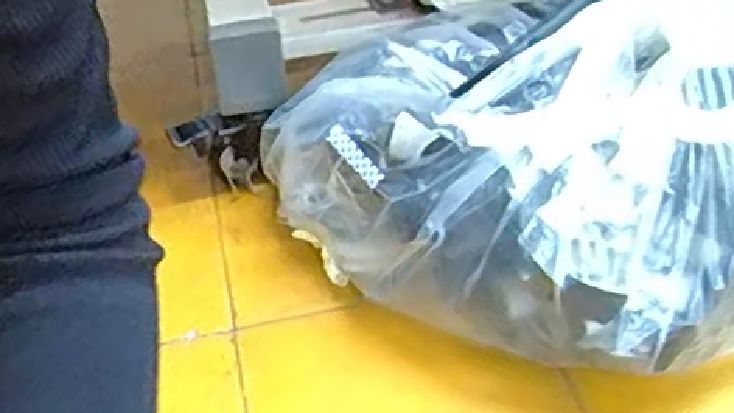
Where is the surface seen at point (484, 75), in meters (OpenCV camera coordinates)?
(0.071, -0.080, 0.547)

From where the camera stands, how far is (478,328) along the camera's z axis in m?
0.523

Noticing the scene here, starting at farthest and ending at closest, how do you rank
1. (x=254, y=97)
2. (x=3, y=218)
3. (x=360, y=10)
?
(x=360, y=10) → (x=254, y=97) → (x=3, y=218)

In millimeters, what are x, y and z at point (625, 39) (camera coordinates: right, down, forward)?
(146, -94, 510)

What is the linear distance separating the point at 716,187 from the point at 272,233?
314 mm

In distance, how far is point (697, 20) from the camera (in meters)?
0.500

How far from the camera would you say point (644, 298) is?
1.707 ft

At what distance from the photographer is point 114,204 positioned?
0.274 meters

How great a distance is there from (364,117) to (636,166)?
161 millimetres

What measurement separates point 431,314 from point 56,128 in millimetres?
335

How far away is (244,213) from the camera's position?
0.683 metres

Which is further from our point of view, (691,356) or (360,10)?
(360,10)

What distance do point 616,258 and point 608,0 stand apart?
15.4 cm

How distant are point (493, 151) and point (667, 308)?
0.138 m

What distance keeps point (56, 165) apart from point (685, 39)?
36.6 centimetres

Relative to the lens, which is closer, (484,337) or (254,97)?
(484,337)

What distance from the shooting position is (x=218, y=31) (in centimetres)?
65.5

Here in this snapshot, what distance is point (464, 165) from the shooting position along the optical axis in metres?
0.513

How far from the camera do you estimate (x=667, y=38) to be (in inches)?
19.54

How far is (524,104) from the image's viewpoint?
513 mm

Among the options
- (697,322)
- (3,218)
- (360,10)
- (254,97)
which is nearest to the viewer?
(3,218)

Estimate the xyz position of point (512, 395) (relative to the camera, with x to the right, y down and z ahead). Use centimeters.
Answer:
(8.9, 11.6, 54.1)

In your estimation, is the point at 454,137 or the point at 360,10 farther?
the point at 360,10
